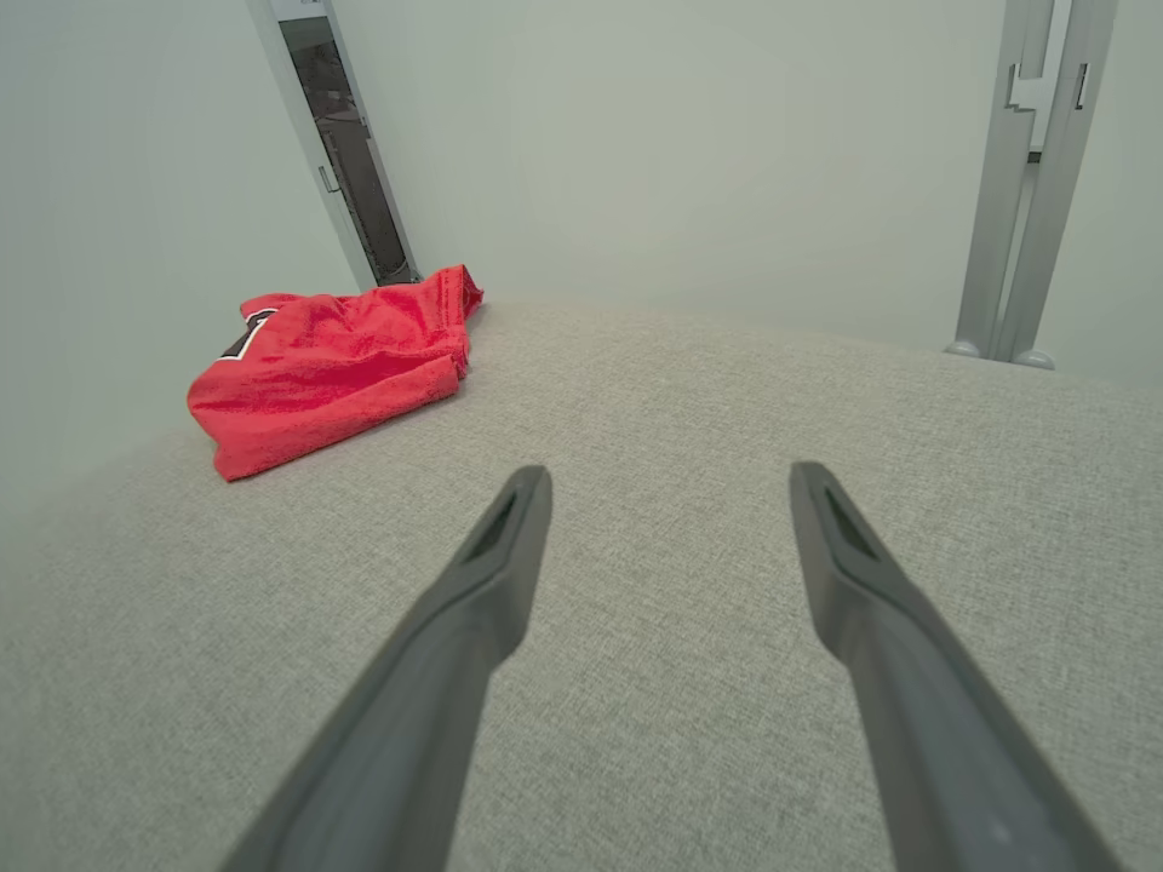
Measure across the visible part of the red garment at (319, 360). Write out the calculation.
True size ≈ 23.9 cm
Edges: (191, 411), (481, 297)
Apparent size = √((481 − 191)² + (411 − 297)²) = 312 px
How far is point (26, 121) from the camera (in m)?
0.587
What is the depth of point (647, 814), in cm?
16.5
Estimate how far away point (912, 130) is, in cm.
57.0
